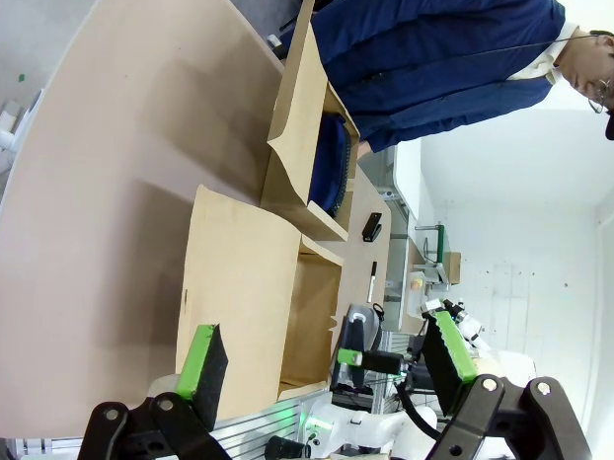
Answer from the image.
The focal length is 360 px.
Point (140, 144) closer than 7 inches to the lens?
No.

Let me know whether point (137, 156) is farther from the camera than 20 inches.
No.

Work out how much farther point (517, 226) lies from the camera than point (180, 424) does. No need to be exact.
About 126 inches.

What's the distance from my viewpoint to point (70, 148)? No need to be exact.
About 11 inches.

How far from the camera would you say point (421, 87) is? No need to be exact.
About 29 inches.

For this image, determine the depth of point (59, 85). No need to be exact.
About 10 inches.

